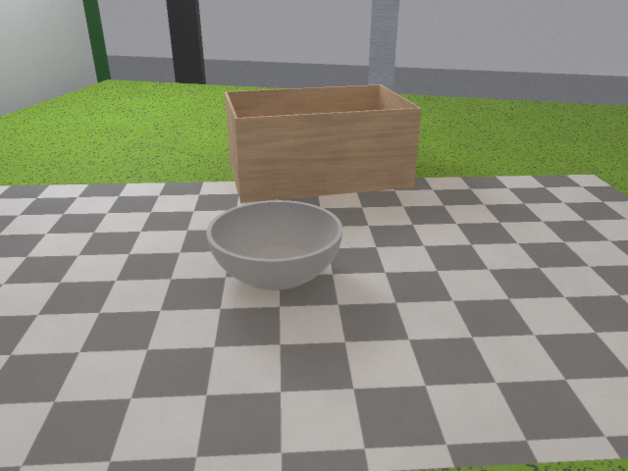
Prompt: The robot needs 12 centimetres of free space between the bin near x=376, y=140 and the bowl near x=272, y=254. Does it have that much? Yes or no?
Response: No

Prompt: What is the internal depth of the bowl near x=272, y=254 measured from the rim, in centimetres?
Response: 3 centimetres

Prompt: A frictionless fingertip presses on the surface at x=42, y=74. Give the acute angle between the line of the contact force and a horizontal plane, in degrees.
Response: 0 deg

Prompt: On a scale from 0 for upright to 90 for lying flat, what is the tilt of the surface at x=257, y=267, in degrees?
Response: 7 deg

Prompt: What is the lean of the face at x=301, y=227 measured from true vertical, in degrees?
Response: 29 deg

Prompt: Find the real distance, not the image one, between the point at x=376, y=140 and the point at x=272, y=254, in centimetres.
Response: 16 centimetres

